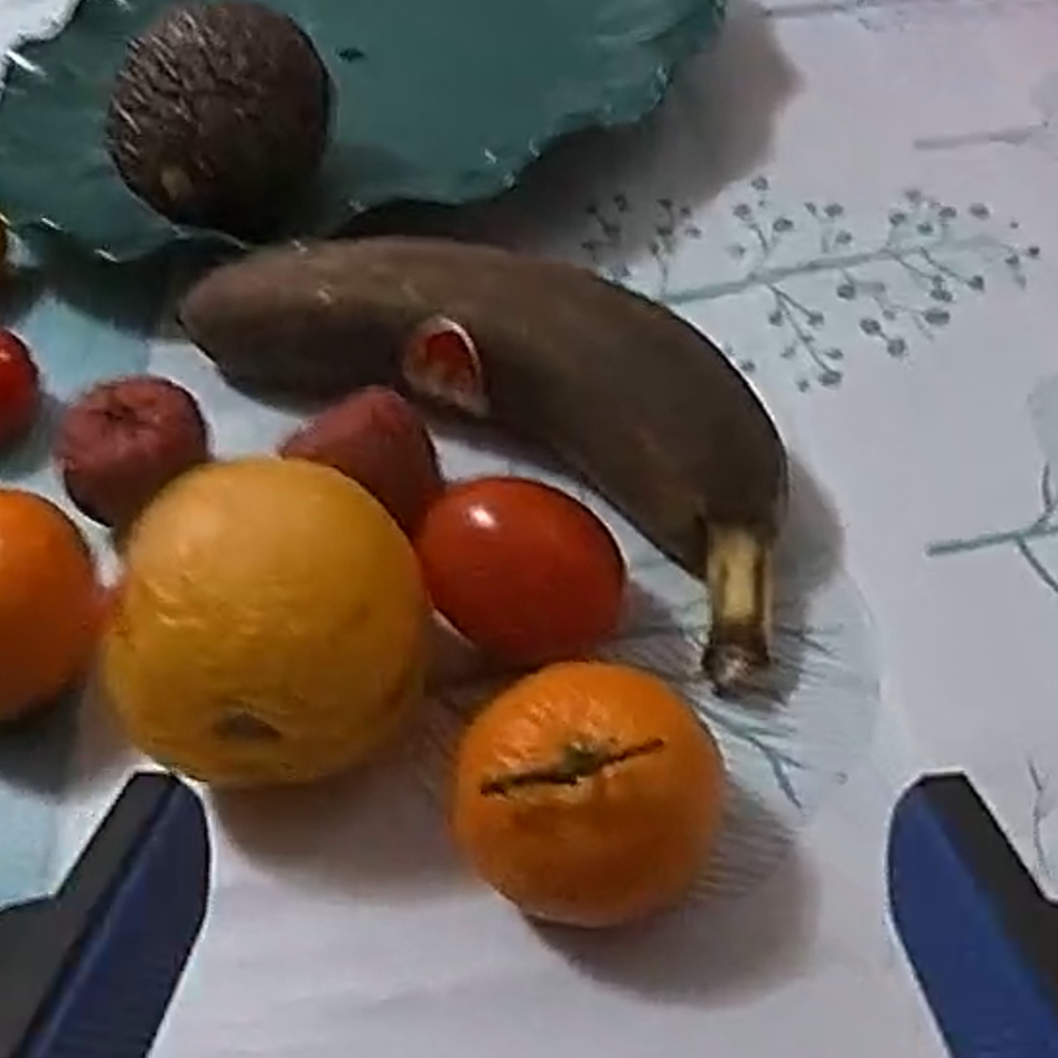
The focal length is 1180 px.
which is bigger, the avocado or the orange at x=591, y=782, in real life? the avocado
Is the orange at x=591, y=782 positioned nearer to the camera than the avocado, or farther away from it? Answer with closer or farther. closer
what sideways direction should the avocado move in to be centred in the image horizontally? right
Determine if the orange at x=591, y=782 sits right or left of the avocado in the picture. right
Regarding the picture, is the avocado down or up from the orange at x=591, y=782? up
